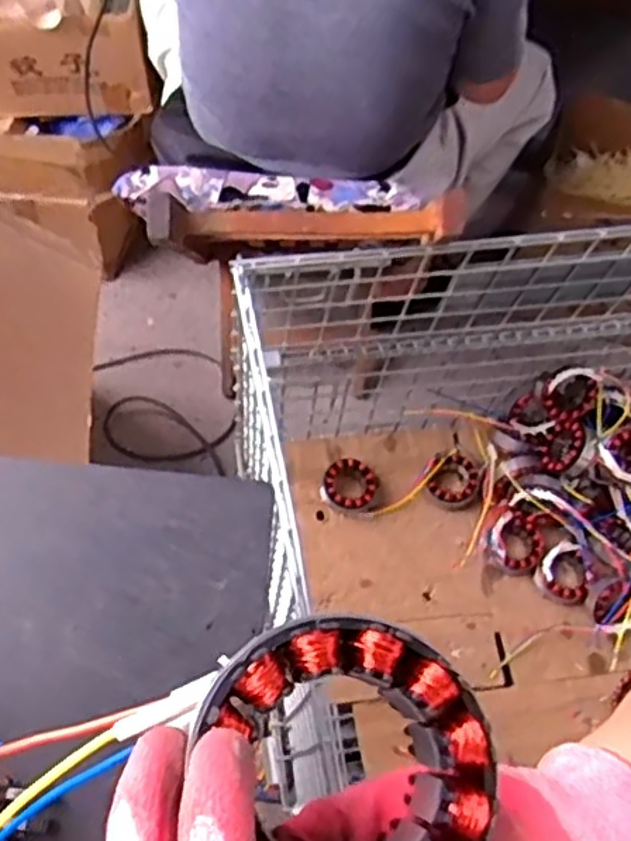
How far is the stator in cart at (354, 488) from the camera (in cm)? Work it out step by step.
Endpoints: (320, 486), (380, 486)
Actual span ≈ 9.8 cm
Span in pixels = 380 - 320 = 60 px
Focal length ≈ 790 px
Depth = focal length × actual span / span in pixels = 790 × 9.8 / 60 = 129.0 cm
